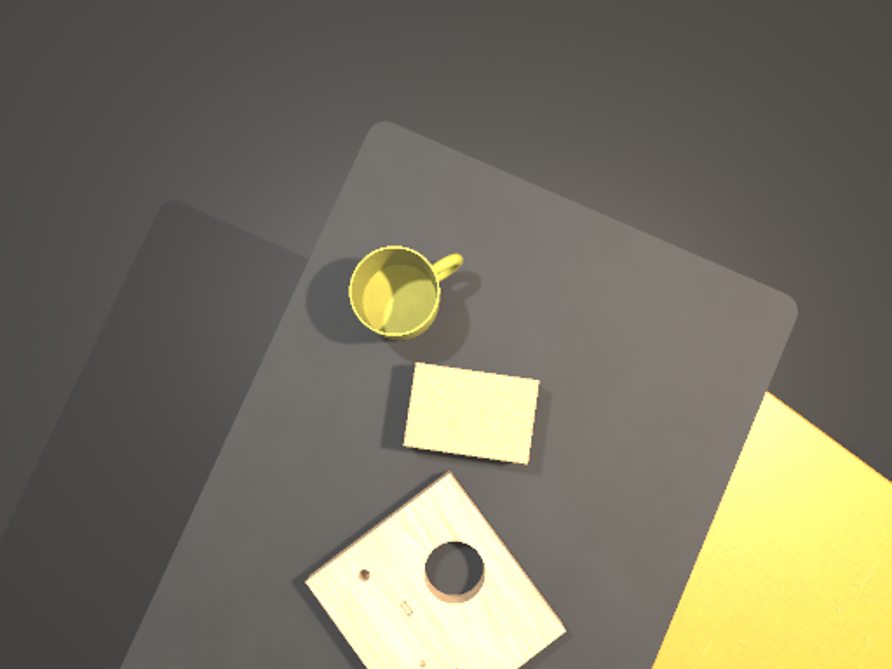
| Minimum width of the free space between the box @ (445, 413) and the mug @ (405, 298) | 1 inch |
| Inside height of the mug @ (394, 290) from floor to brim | 3 inches |
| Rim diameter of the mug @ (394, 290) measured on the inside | 3 inches |
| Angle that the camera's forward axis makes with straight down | 4° |
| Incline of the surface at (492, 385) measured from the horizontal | 0° |
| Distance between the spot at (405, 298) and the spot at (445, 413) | 5 inches |
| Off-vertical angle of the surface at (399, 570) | 90° |
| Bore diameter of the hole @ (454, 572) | 2 inches |
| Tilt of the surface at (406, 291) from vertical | 90° |
